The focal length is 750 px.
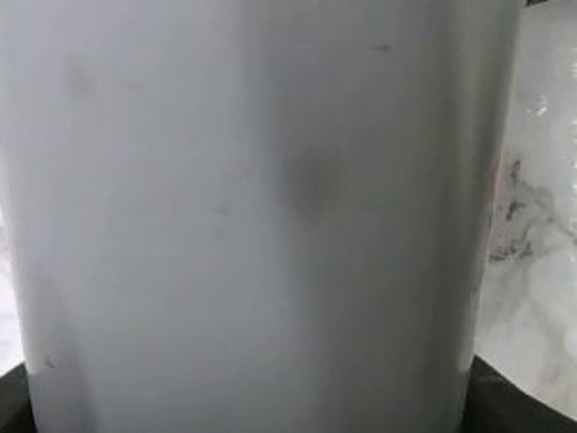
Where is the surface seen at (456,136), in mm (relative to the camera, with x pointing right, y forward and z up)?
(18, 79, 8)

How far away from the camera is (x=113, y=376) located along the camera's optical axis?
0.272 feet

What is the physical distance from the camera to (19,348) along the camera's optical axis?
0.18 m

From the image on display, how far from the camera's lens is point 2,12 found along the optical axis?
0.07 meters

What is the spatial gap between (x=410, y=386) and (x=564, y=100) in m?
0.09

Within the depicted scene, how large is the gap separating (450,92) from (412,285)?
2.1 cm

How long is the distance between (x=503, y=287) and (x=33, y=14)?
120 mm

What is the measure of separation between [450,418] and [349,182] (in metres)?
0.04

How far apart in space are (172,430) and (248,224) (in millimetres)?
27

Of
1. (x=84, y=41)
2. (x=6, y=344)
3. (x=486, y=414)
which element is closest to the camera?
(x=84, y=41)

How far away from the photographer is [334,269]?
77mm

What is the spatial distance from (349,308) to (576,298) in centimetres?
9.9

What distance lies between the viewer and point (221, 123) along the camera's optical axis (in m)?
0.07

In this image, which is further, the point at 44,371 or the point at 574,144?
the point at 574,144

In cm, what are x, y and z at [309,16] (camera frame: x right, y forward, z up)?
(0.2, 6.8, 1.8)

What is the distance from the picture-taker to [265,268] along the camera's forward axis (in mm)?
76

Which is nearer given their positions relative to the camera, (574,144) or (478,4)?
(478,4)

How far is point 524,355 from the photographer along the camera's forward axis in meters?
0.17

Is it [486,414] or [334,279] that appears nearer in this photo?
[334,279]

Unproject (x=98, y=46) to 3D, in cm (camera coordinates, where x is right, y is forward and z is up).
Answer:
(-1.8, 7.0, 1.6)

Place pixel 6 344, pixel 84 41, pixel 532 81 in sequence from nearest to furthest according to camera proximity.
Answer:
pixel 84 41
pixel 532 81
pixel 6 344

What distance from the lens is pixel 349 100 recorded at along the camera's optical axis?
0.07 meters

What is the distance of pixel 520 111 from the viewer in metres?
0.15
